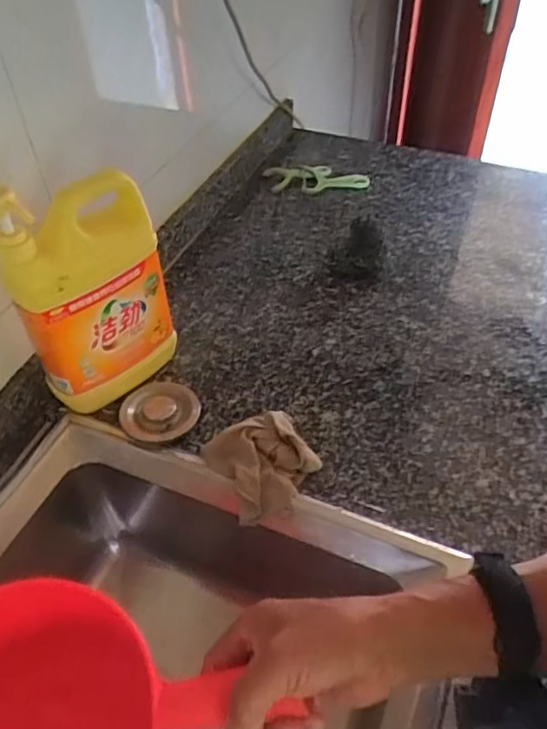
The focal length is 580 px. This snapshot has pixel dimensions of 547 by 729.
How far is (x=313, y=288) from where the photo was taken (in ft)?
2.604

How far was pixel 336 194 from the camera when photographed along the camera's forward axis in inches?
37.70

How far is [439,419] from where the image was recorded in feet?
2.076

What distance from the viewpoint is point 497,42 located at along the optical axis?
1.037m

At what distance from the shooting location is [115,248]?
552mm

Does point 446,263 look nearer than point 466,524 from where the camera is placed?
No

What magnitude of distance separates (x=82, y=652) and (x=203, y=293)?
461mm

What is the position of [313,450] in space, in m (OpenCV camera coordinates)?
(0.042, 0.091, 0.613)

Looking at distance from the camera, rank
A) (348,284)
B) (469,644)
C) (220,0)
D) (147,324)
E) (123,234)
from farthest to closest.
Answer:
(348,284), (220,0), (147,324), (123,234), (469,644)

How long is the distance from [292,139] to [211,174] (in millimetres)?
244

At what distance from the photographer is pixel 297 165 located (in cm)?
99.6

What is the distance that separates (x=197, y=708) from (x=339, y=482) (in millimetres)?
259

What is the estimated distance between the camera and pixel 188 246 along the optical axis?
85.5 centimetres

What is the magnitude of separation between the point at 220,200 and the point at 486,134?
1.959 ft

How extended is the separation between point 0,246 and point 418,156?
2.495 feet

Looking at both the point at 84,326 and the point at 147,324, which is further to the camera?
the point at 147,324

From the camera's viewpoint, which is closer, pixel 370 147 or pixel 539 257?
pixel 539 257

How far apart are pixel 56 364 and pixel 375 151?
71.2cm

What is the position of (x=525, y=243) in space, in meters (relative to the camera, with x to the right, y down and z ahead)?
(0.363, -0.175, 0.840)

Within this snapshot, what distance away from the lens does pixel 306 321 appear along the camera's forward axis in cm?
75.1

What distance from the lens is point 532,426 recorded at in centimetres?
62.5

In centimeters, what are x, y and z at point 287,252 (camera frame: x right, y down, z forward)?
(2.1, -16.2, 84.8)

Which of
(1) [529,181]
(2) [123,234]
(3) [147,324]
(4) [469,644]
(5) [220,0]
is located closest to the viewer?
(4) [469,644]
